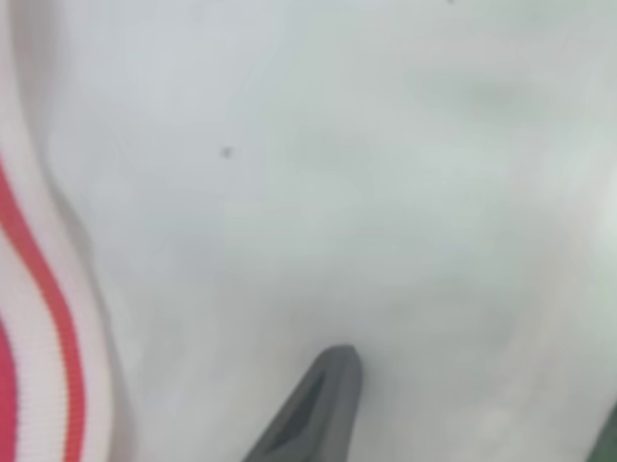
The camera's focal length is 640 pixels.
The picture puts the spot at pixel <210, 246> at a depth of 10 cm.
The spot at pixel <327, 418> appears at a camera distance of 9 cm.
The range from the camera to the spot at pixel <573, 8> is 9 cm.
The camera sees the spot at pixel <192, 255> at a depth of 10 cm.
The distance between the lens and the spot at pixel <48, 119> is 11 cm.
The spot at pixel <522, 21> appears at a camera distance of 9 cm.
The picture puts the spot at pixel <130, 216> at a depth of 11 cm.
